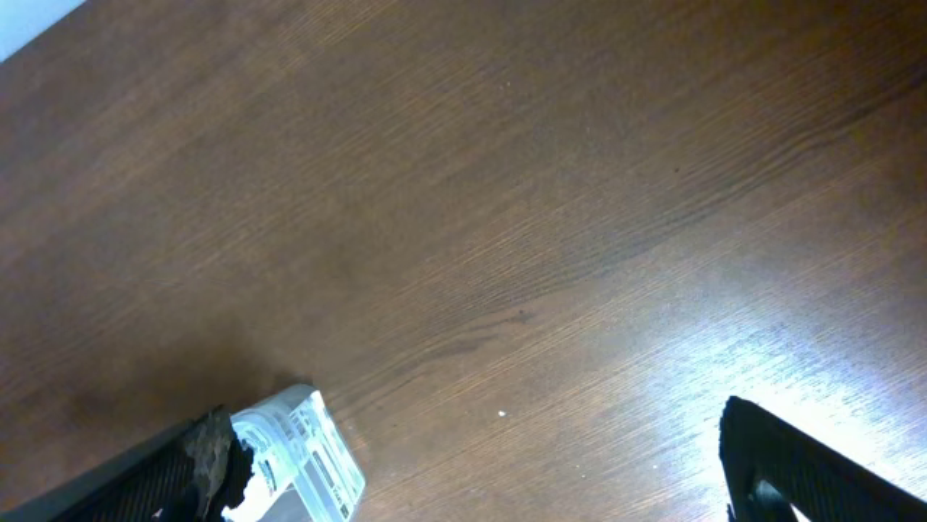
how should the end effector move to reach the container near (307,483), relative to itself
Use inches. Just the number. Positive means right and up and forward. Answer: (-4.1, -7.9, 6.1)
